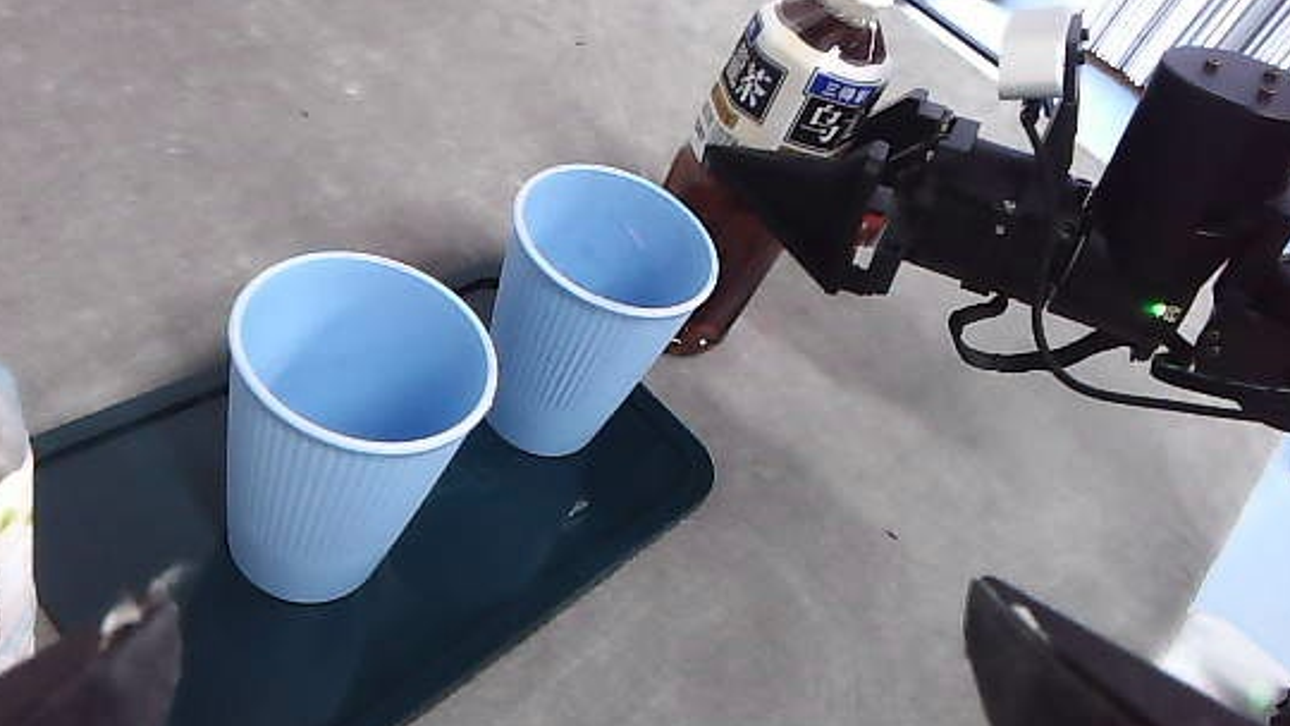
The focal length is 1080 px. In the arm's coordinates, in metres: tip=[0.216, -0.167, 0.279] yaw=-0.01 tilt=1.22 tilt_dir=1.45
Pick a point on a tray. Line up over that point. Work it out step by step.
Tray: pixel (295, 688)
Going straight down, the gripper lands: below the image
Offset right in the image ~ -0.030 m
Offset up in the image ~ 0.129 m
Image right, in the arm's axes = (cos(yaw), sin(yaw)) = (cos(-0.01), sin(-0.01)) = (1.000, -0.010)
Image up, in the arm's axes = (-sin(yaw), cos(yaw)) = (0.010, 1.000)
Move = offset right * image right + offset up * image up = -0.030 * (1.000, -0.010) + 0.129 * (0.010, 1.000) = (-0.029, 0.129) m
New position = tip + move = (0.216, -0.167) + (-0.029, 0.129) = (0.187, -0.038) m
Length of the move = sqrt((-0.029)**2 + 0.129**2) = 0.132 m
Lined up before moving (within 0.02 m)? 0.132 >= 0.02, so no
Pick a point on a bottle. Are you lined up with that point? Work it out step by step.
Bottle: pixel (803, 77)
Going straight down, the gripper lands: below the image
Offset right in the image ~ 0.117 m
Offset up in the image ~ 0.329 m
Image right, in the arm's axes = (cos(yaw), sin(yaw)) = (cos(-0.01), sin(-0.01)) = (1.000, -0.010)
Image up, in the arm's axes = (-sin(yaw), cos(yaw)) = (0.010, 1.000)
Move = offset right * image right + offset up * image up = 0.117 * (1.000, -0.010) + 0.329 * (0.010, 1.000) = (0.120, 0.328) m
New position = tip + move = (0.216, -0.167) + (0.120, 0.328) = (0.336, 0.161) m
Length of the move = sqrt(0.120**2 + 0.328**2) = 0.349 m
Lined up (within 0.02 m)? 0.349 >= 0.02, so no
